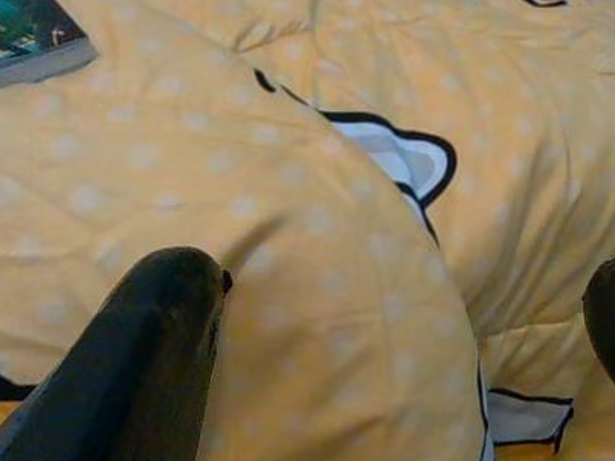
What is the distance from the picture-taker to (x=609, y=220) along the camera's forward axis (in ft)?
1.204

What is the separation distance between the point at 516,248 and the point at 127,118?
21.4 centimetres

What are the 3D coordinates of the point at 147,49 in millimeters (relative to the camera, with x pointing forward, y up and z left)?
(309, 88, 77)

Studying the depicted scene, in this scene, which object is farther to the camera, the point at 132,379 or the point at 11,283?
the point at 11,283

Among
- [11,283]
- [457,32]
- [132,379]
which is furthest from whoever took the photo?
[457,32]

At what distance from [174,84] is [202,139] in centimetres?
3.9

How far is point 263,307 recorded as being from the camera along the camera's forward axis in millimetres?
255

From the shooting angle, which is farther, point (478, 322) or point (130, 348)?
point (478, 322)

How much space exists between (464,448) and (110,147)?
206 mm

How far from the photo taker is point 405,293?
268 mm

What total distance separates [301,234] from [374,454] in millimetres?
102

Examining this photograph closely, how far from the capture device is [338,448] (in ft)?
0.894

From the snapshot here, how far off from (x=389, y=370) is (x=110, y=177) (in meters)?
0.139

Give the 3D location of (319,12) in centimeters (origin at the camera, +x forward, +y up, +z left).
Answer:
(38.3, 13.4, -0.8)

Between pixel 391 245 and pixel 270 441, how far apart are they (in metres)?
0.103

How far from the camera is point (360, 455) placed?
272 millimetres

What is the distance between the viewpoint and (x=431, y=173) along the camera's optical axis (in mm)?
331

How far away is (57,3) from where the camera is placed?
30.8cm

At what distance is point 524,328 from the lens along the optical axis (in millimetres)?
378

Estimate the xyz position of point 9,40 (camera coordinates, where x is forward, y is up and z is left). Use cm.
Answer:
(28.4, 8.3, 13.0)

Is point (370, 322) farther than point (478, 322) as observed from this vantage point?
No

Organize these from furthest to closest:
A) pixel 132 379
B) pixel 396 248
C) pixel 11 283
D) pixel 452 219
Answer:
pixel 452 219
pixel 396 248
pixel 11 283
pixel 132 379

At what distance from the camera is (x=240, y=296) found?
0.832 feet
